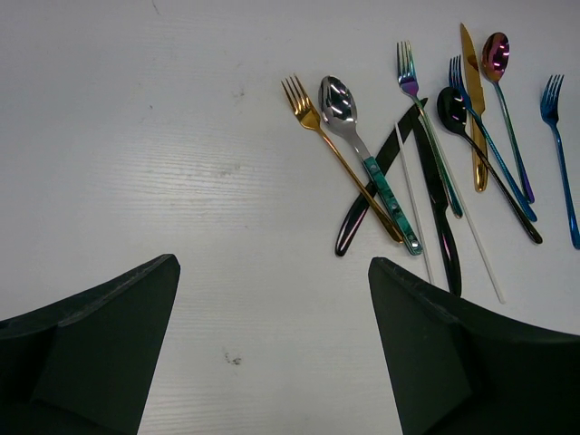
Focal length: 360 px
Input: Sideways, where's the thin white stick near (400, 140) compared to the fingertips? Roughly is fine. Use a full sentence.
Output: To be in line with the thin white stick near (400, 140), the fingertips should slide 13 cm to the right.
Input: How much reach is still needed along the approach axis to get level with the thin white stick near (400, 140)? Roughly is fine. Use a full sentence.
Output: To be level with the thin white stick near (400, 140), the gripper must still advance 24 cm.
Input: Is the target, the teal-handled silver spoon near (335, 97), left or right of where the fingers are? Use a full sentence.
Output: The side of the gripper that the teal-handled silver spoon near (335, 97) is on is the right.
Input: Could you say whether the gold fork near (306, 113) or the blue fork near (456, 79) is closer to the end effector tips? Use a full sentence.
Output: The fingertips lie closer to one of the gold fork near (306, 113) and the blue fork near (456, 79): the gold fork.
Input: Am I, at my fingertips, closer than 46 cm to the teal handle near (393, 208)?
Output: yes
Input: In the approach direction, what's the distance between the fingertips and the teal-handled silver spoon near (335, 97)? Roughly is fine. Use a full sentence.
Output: The gripper's remaining advance to be level with the teal-handled silver spoon near (335, 97) is 26 cm.
